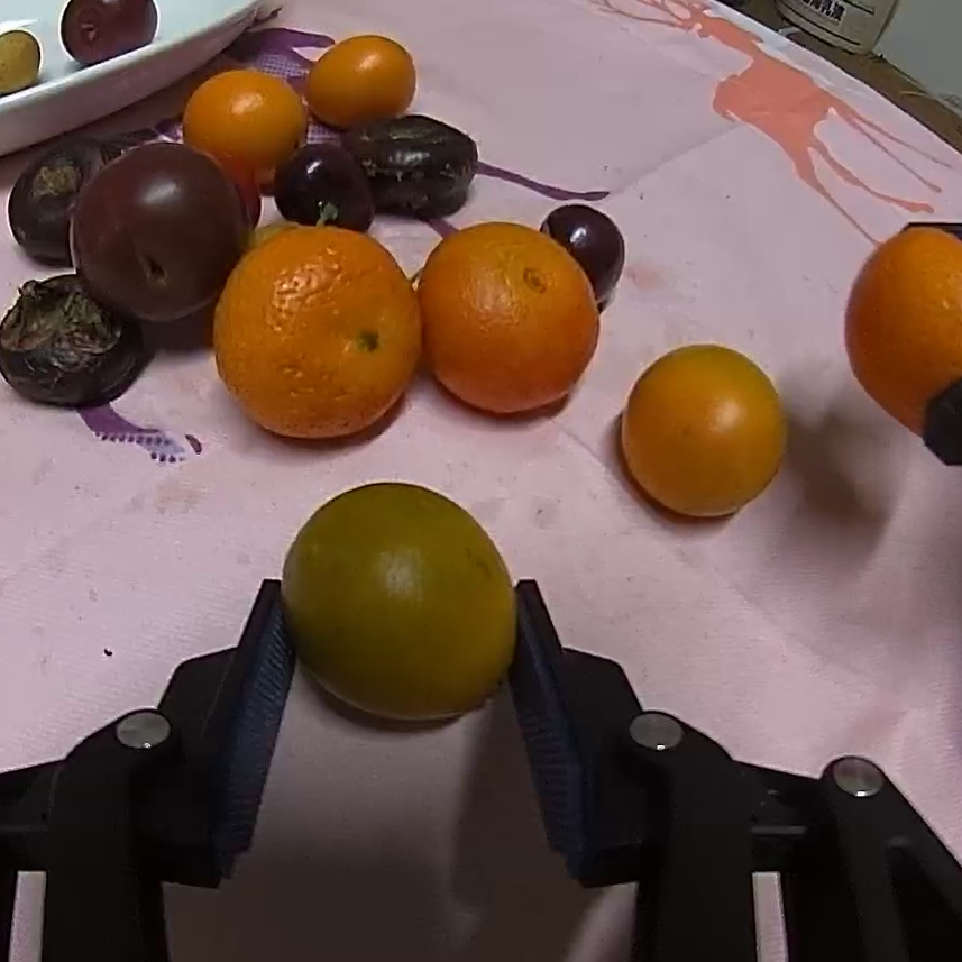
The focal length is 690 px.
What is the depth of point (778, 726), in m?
0.12
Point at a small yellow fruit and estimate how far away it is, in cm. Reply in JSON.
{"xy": [10, 60], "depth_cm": 20.8}
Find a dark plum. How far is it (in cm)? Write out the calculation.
Pixel: (322, 186)
Edge pixels: (276, 179), (371, 190)
Apparent size = √((371 − 276)² + (190 − 179)²) = 96 px
Physical size ≈ 2.6 cm
Distance from the camera = focal length × physical size / apparent size = 690 × 2.6 / 96 = 18.7 cm
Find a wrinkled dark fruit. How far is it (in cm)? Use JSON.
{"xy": [60, 348], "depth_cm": 14.1}
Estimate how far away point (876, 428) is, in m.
0.17
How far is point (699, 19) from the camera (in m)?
0.34
